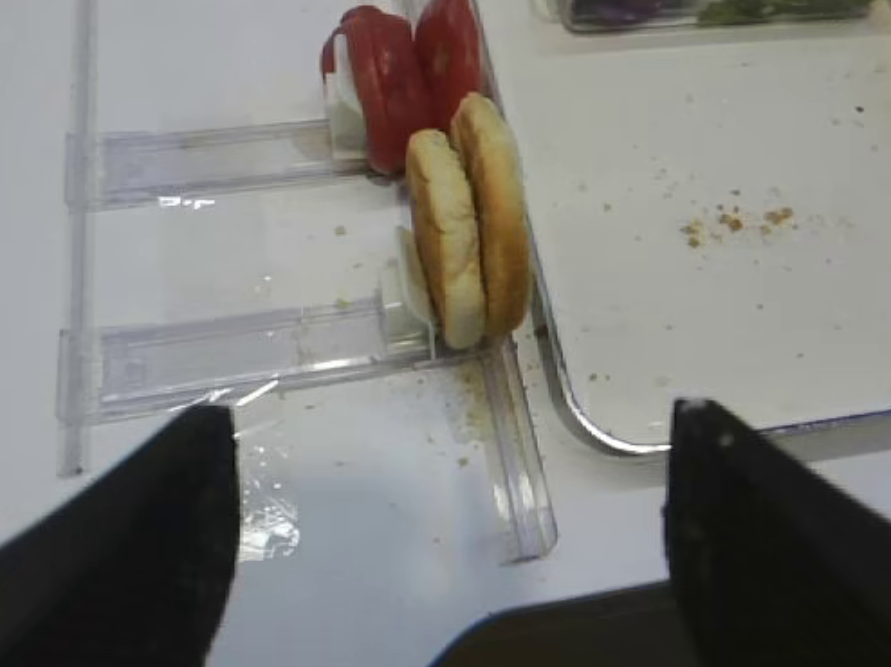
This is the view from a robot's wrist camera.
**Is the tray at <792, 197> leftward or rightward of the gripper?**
Right, that's it.

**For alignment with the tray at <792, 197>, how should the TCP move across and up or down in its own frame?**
You'd move 16.9 centimetres to the right and 5.9 centimetres down.

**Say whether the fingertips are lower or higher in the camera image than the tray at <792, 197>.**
In the camera image, the fingertips appear lower than the tray at <792, 197>.

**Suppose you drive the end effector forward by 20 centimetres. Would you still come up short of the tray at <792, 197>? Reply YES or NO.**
YES

